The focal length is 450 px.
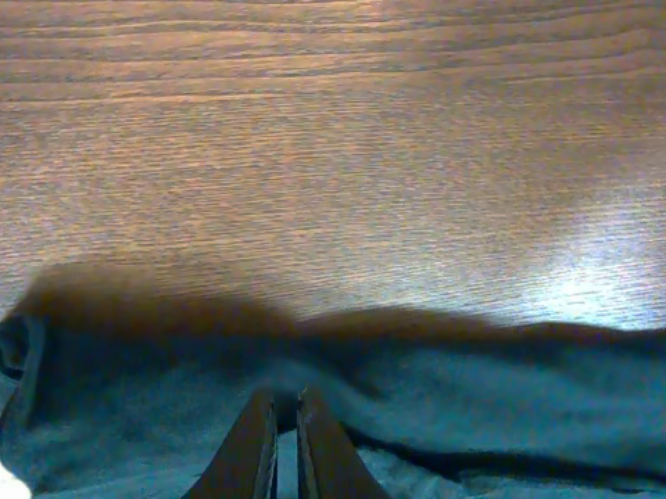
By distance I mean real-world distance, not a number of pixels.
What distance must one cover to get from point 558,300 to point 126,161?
0.634 feet

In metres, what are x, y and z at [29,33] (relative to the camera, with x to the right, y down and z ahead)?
(-0.102, -0.073, 0.141)

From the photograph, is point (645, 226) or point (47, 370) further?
point (645, 226)

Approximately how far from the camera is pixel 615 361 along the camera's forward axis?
0.216 metres

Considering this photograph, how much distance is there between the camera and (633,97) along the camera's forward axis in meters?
0.197

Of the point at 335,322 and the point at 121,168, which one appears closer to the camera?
the point at 121,168

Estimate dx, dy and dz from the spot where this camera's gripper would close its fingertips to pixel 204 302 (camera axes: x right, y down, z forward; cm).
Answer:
(-4.2, -1.2, 8.2)

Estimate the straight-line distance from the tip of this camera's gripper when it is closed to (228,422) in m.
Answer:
0.096

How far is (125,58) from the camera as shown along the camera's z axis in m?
0.150

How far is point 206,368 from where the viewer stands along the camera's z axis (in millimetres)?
176

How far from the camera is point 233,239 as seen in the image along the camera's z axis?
6.83 inches

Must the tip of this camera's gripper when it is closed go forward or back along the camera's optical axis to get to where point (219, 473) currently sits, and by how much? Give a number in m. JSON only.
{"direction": "back", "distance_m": 0.035}

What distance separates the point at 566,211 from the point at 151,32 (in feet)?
0.594

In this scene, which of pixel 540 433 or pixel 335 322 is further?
pixel 540 433

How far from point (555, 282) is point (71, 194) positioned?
20.5 centimetres

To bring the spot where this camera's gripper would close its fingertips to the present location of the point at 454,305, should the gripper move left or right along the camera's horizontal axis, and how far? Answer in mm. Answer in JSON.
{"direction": "right", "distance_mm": 62}

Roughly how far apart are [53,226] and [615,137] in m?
0.229

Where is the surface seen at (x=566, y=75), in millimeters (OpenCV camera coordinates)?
(93, -70, 188)

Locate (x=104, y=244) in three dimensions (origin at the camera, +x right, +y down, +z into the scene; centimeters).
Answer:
(-8.6, -0.2, 16.3)

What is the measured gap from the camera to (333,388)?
188 mm

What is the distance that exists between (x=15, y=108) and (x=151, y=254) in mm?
68

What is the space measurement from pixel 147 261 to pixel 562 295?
18.1 cm

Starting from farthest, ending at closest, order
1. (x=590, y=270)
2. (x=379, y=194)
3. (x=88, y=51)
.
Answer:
(x=590, y=270) > (x=379, y=194) > (x=88, y=51)

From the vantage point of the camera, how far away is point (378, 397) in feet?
0.632

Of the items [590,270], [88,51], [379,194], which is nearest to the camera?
[88,51]

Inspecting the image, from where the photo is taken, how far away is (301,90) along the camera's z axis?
0.166 meters

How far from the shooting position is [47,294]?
0.162 m
